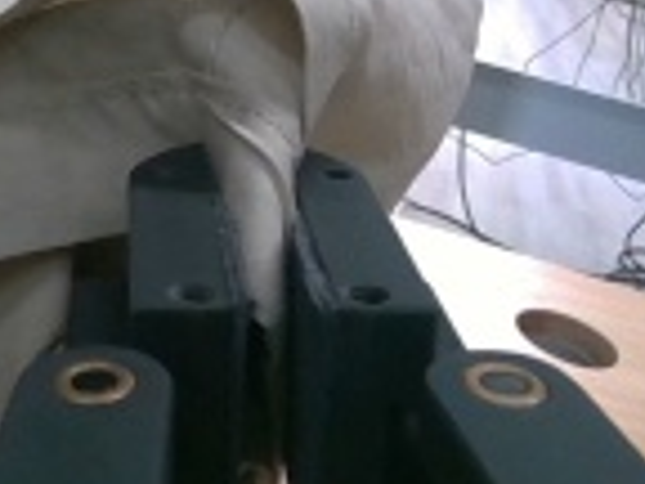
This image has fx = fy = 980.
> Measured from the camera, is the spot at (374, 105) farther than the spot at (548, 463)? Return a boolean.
true
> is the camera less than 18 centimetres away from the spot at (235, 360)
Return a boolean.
true
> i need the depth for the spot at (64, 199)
about 10.6 centimetres
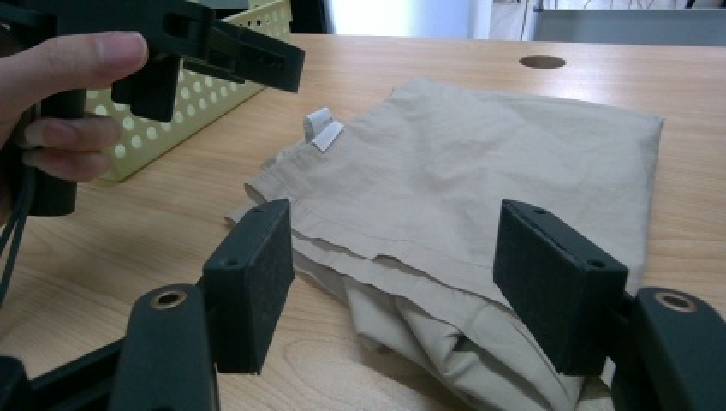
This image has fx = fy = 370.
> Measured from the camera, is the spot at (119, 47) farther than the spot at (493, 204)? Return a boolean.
false
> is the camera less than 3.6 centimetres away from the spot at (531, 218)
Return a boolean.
false
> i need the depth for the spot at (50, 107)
about 16.2 centimetres
